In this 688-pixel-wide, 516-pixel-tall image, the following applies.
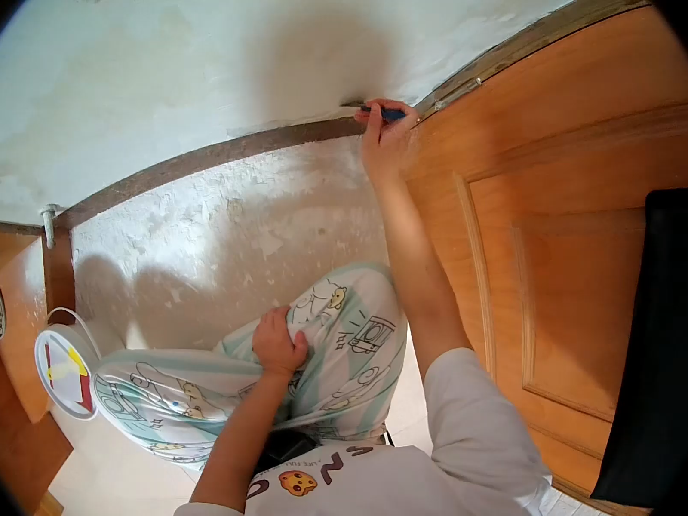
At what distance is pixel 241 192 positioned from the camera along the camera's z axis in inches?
19.14

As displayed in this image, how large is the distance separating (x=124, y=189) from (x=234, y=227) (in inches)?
9.58

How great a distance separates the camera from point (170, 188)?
436 millimetres

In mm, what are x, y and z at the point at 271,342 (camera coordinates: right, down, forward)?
(-113, 132, 387)

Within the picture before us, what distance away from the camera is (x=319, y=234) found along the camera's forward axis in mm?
544

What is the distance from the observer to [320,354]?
384 mm

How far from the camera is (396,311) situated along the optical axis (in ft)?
1.30

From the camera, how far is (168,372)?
0.30 metres

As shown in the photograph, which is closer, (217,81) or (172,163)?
(217,81)

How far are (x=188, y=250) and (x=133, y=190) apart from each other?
0.556 feet

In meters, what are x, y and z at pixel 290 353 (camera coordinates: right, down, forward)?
(-0.082, 0.150, 0.389)

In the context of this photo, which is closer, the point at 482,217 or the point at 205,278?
the point at 482,217

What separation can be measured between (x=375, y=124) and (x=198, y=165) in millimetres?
345

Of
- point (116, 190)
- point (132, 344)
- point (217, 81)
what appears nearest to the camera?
point (217, 81)

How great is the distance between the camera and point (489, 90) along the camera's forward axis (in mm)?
292

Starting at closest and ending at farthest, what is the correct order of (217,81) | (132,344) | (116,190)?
(217,81), (116,190), (132,344)

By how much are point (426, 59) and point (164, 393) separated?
59.4cm

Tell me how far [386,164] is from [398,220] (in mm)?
76

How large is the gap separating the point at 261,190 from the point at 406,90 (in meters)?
0.34

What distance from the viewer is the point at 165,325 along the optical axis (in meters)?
0.44

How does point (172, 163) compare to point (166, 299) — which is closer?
point (172, 163)

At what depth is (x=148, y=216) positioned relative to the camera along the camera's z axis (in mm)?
420

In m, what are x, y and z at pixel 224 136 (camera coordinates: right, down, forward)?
(-0.189, -0.194, 0.356)
